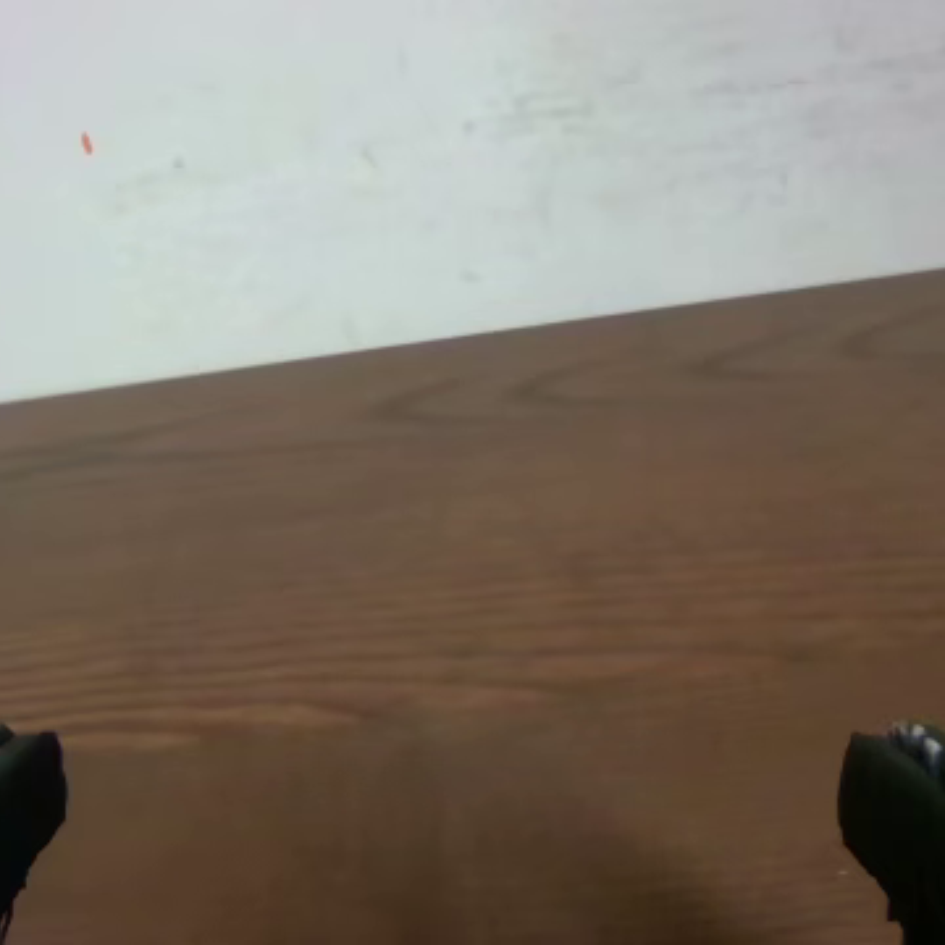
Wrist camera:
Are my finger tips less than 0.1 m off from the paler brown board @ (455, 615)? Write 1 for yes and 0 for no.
0

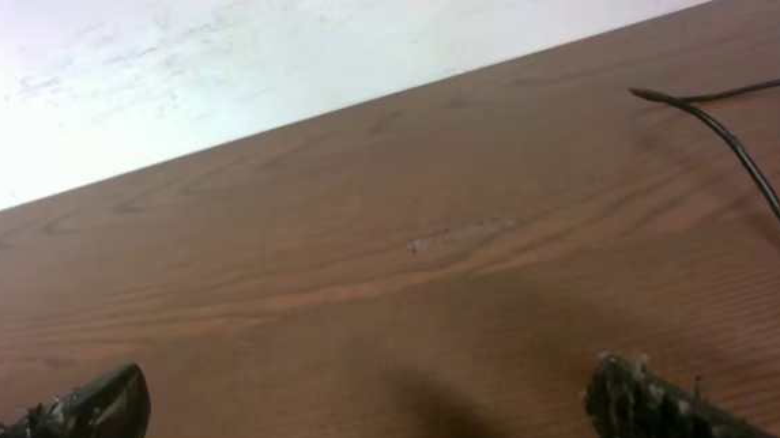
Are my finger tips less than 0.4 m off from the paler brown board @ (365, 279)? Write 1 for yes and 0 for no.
1

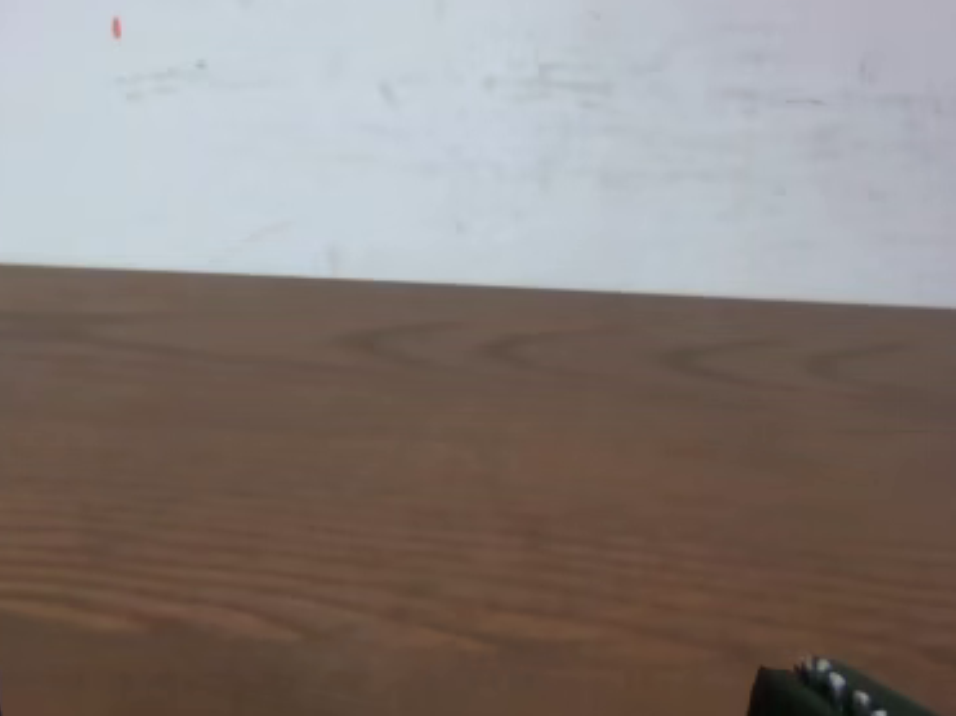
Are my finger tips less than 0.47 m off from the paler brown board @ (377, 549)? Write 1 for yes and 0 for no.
1

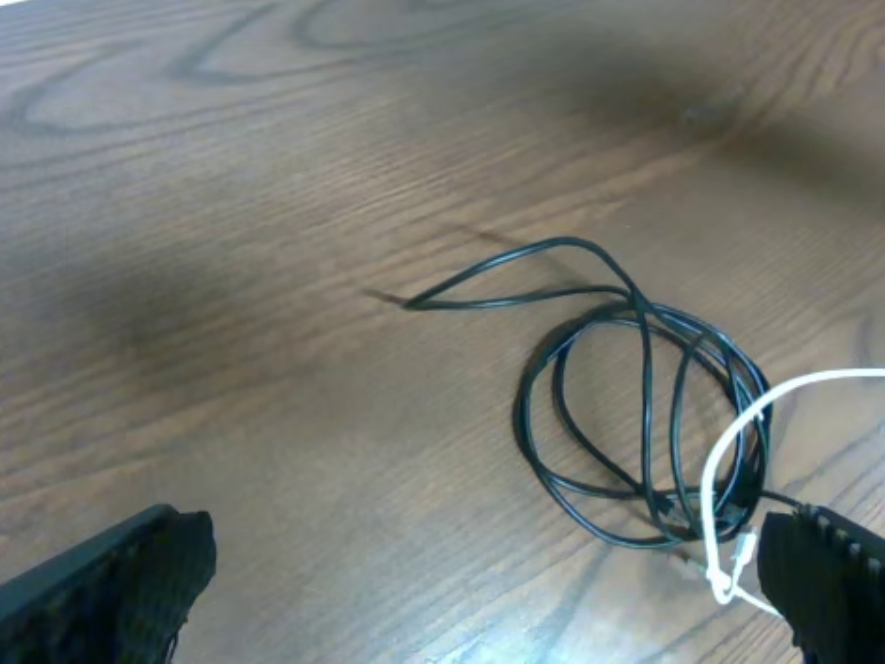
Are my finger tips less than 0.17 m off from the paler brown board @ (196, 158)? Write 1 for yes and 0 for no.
0

